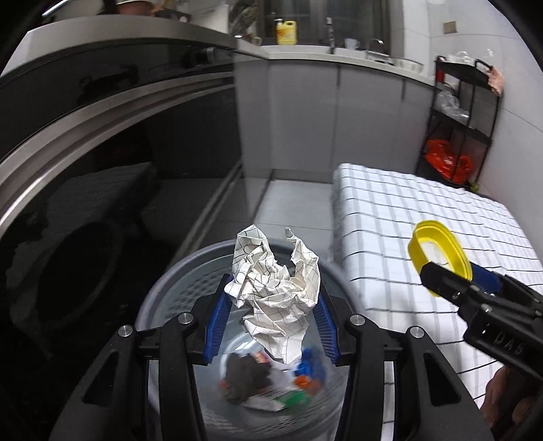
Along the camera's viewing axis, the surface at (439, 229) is 0.151 m out.
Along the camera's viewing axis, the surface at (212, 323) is 0.074 m out.
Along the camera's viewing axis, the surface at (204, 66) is 0.330 m out.
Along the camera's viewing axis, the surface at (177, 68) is 0.257 m out.
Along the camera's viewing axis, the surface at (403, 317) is 0.208 m out.
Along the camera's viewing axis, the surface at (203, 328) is 0.071 m out.
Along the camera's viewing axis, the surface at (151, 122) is 0.245 m out.
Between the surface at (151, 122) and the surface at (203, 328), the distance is 0.305 m.
